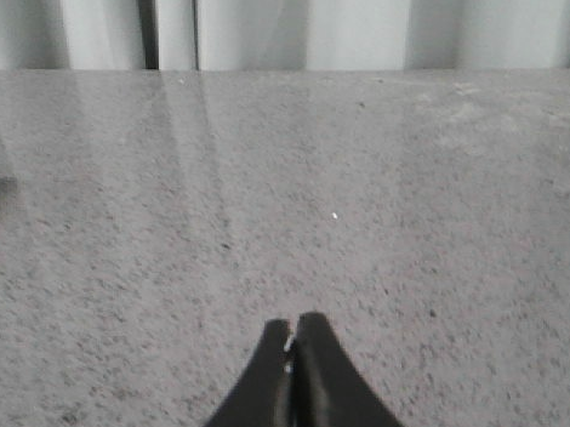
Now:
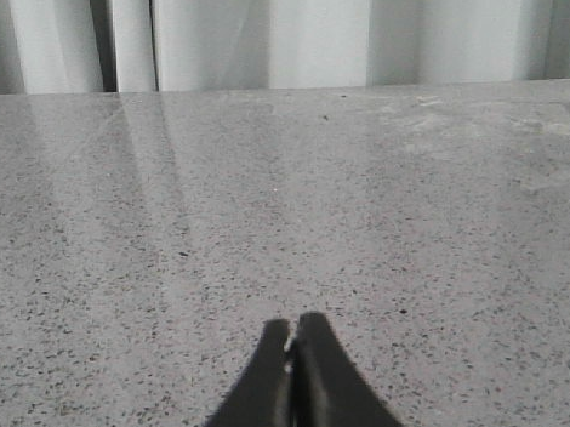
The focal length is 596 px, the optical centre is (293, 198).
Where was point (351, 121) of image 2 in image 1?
[387, 109]
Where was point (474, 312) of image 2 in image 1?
[500, 317]
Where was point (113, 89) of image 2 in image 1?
[155, 67]
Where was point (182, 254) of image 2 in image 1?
[224, 246]
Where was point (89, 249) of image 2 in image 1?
[138, 237]
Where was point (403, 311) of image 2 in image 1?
[432, 313]
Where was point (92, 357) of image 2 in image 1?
[145, 345]
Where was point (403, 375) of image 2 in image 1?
[429, 376]
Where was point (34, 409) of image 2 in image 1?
[94, 392]
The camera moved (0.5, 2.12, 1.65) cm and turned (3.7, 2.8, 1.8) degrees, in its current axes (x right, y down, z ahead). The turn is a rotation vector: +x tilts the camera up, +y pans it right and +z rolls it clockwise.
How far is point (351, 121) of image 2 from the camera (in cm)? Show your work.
Match in image 1: (387, 109)
Lens distortion: small
Corrected for the turn = (387, 109) rotated by (-3.7, -2.8, -1.8) degrees = (355, 146)
Shift in y = 146 - 121 = 25 px
Pixels from centre = 146 - 198 = -52 px
Depth = (focal length * move down - pixels from centre * move ahead) / shift = (596 * 2.12 - (-52) * 1.65) / 25 = (1263.52 - (-85.8)) / 25 = 1349.32 / 25 = 54.0 cm
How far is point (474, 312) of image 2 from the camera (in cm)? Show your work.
Match in image 1: (500, 317)
Lens distortion: small
Corrected for the turn = (500, 317) rotated by (-3.7, -2.8, -1.8) degrees = (475, 349)
Shift in y = 349 - 312 = 37 px
Pixels from centre = 349 - 198 = 151 px
Depth = (focal length * move down - pixels from centre * move ahead) / shift = (596 * 2.12 - 151 * 1.65) / 37 = (1263.52 - 249.15) / 37 = 1014.37 / 37 = 27.4 cm
